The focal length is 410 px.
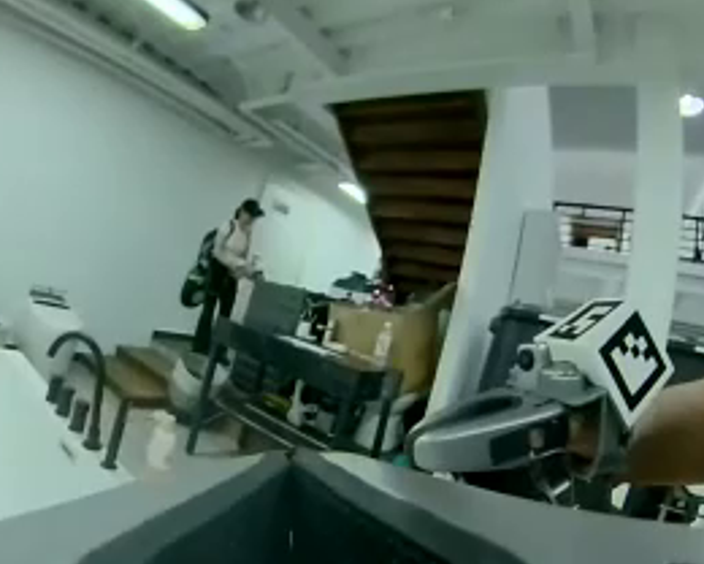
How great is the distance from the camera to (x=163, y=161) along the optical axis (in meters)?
3.419

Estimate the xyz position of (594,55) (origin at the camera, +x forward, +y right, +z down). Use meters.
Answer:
(1.882, 1.322, -1.147)

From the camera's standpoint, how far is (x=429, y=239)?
392.2 centimetres

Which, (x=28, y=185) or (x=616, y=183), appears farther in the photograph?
(x=616, y=183)

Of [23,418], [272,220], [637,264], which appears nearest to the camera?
[23,418]

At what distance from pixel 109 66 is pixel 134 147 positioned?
0.743 m

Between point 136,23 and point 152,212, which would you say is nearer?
point 136,23

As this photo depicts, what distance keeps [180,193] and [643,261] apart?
11.887 ft

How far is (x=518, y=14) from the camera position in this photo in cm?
204.0

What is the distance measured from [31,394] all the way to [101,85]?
285.4 centimetres

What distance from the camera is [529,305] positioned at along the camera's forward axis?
219.9 cm

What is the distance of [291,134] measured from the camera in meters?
3.717

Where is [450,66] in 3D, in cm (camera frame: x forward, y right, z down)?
(229.2, 63.2, -128.0)

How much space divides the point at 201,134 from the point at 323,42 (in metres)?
1.792

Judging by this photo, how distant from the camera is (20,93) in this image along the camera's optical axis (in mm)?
2215

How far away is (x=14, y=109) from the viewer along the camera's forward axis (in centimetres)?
221.2

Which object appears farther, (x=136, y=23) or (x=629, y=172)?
(x=629, y=172)

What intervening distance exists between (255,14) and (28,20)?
6.151ft

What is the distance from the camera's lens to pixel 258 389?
2.620m

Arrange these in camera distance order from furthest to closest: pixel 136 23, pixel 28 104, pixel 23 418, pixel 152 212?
pixel 152 212 > pixel 136 23 > pixel 28 104 > pixel 23 418

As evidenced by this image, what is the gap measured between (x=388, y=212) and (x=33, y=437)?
3403mm

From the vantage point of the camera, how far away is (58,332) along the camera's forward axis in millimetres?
2310

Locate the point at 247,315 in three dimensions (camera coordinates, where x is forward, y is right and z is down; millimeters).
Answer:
(2947, -762, 259)
